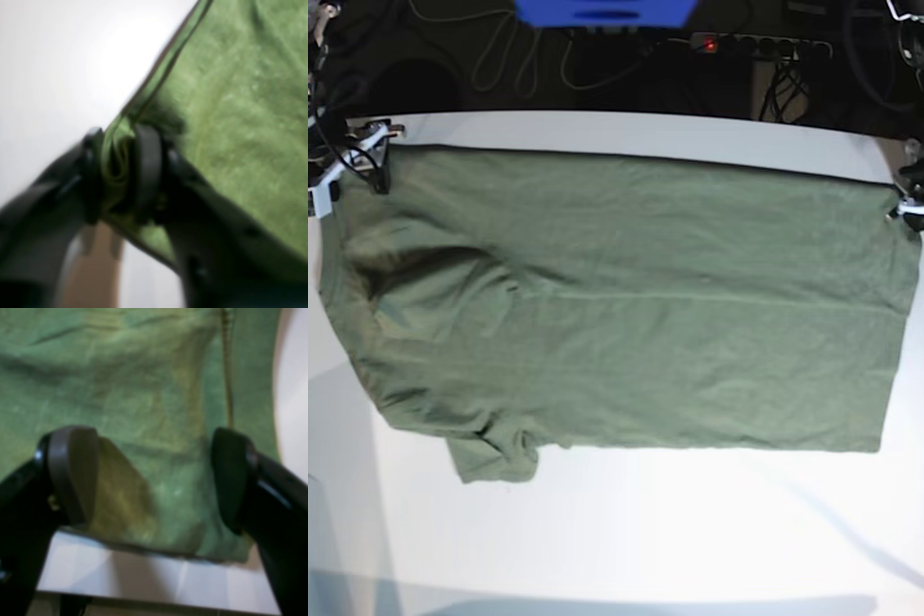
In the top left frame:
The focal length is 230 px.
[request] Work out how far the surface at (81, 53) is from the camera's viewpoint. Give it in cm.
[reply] About 10.4 centimeters.
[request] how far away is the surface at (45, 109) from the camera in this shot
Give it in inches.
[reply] About 3.9 inches.
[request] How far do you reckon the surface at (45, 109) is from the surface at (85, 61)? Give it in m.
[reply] About 0.029 meters.
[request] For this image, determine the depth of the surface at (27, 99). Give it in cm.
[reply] About 9.6 centimeters.
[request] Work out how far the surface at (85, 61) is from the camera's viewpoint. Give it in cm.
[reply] About 10.5 centimeters.
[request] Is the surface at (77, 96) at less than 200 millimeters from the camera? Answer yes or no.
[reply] Yes.
